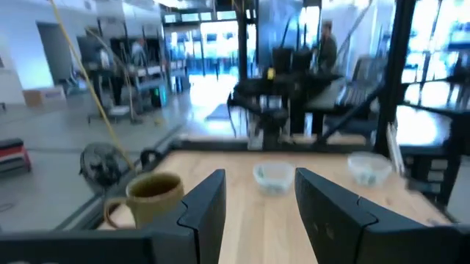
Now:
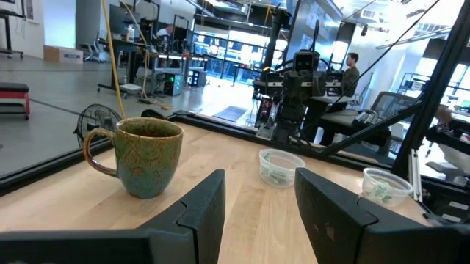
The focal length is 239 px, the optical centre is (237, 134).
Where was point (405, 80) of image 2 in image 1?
[382, 32]
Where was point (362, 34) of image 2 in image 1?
[330, 1]
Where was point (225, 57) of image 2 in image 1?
[202, 56]
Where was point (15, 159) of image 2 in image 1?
[32, 213]
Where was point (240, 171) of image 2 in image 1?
[240, 189]
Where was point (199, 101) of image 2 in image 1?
[189, 105]
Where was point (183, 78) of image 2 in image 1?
[167, 88]
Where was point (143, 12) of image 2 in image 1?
[111, 33]
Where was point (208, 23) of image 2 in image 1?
[177, 24]
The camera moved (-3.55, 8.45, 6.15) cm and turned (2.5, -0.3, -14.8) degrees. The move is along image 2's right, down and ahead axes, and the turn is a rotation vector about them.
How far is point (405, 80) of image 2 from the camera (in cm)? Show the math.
In image 1: (382, 32)
Lens distortion: small
Corrected for the turn = (382, 32) rotated by (-2.5, 0.3, 14.8) degrees = (401, 83)
Disparity in x = 401 − 405 = -4 px, too small to triangulate
Estimated depth ≈ 463.6 cm
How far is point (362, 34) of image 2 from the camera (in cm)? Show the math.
In image 1: (330, 1)
Lens distortion: small
Corrected for the turn = (330, 1) rotated by (-2.5, 0.3, 14.8) degrees = (359, 41)
Disparity in y = 41 − 34 = 7 px, too small to triangulate
Estimated depth ≈ 498.3 cm
